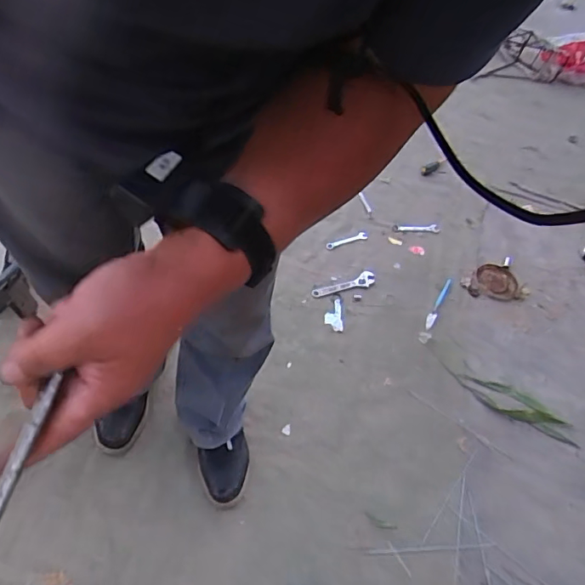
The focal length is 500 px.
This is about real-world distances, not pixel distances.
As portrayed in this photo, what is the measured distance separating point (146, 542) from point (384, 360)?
0.669 metres

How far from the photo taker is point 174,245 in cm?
31.2

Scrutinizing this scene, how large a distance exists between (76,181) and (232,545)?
27.87 inches

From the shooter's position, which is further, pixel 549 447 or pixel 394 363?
pixel 394 363

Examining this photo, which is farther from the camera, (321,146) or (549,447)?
(549,447)

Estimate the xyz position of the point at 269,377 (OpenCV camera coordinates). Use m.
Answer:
(-0.053, 0.199, 1.173)

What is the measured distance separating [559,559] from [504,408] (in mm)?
329

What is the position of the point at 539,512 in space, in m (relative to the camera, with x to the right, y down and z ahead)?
(0.498, 0.443, 1.005)

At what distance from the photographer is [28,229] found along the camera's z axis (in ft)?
1.994

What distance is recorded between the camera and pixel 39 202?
1.915 ft

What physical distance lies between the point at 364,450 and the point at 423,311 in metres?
0.468

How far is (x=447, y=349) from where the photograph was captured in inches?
50.82

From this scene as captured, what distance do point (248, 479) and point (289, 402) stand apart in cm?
20.0

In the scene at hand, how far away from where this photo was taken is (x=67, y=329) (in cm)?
26.7

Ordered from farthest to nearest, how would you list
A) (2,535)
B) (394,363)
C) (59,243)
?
(394,363)
(2,535)
(59,243)

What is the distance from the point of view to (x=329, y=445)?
1.077 metres

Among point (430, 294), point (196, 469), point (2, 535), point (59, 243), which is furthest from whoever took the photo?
point (430, 294)

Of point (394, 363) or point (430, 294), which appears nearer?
point (394, 363)

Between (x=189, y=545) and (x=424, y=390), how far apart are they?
620mm

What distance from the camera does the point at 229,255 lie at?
312mm

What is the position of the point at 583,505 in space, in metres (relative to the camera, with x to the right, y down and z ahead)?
(0.596, 0.436, 1.019)

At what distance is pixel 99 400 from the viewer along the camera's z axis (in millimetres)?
284

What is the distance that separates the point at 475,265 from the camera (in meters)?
1.516
